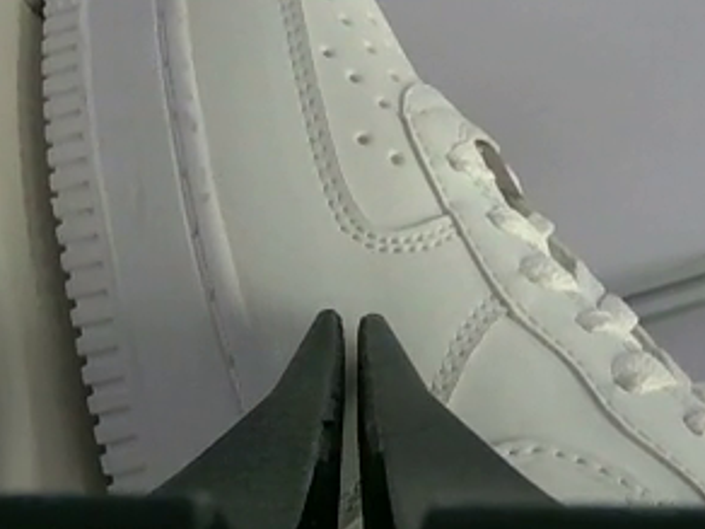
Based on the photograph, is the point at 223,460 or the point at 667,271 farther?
the point at 667,271

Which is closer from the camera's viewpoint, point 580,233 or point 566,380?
point 566,380

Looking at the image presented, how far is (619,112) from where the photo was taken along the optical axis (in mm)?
443

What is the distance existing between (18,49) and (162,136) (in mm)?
38

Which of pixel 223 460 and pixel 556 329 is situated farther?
pixel 556 329

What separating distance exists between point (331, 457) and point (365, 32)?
106 mm

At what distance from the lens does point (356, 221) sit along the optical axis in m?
0.157

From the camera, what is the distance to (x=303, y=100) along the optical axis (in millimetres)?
161

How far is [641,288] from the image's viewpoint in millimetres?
718

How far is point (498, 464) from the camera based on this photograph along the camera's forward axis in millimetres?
88

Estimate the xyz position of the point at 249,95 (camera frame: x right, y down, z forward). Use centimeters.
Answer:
(-1.7, -2.9, 15.9)

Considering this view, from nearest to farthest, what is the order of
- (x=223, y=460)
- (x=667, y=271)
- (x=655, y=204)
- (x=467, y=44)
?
(x=223, y=460), (x=467, y=44), (x=655, y=204), (x=667, y=271)

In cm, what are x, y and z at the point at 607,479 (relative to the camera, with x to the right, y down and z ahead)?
(4.1, 3.4, 15.2)

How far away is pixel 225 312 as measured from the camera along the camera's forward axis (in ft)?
0.482

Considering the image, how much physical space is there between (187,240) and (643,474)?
8.2 centimetres

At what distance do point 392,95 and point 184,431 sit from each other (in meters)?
0.070

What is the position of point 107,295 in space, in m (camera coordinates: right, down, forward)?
(-0.039, 0.005, 0.151)

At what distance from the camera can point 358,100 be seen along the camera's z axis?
166 mm

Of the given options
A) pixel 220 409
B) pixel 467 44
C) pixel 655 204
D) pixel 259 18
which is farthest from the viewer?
pixel 655 204

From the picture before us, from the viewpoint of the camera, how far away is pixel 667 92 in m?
0.435

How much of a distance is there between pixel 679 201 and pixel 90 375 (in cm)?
48.9

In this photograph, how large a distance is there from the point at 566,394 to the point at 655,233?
488 mm

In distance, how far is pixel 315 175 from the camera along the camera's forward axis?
158mm
